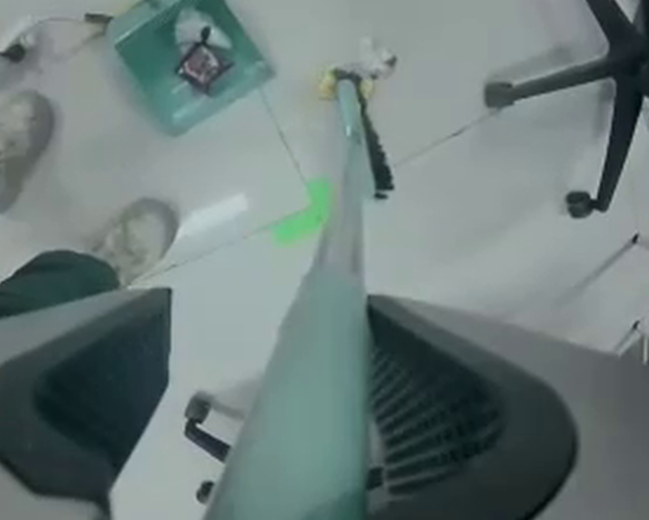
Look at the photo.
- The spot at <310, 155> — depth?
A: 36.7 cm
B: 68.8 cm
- B: 68.8 cm
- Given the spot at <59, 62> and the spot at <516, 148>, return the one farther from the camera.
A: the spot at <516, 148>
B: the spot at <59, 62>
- A: the spot at <516, 148>
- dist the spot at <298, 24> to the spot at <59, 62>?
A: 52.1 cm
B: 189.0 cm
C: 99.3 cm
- A: 52.1 cm
